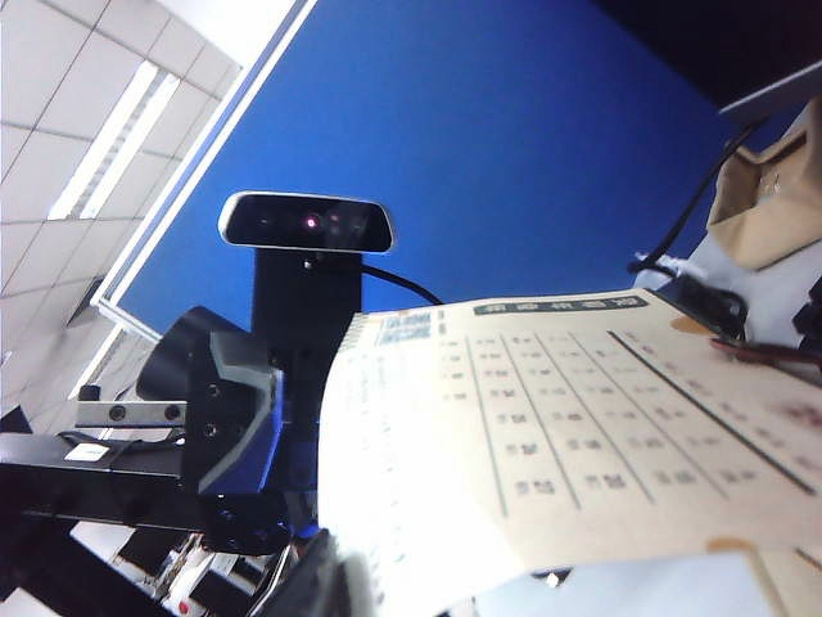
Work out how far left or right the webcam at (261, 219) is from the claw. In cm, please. Left by 6.2 cm
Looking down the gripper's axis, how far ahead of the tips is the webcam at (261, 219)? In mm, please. About 171 mm
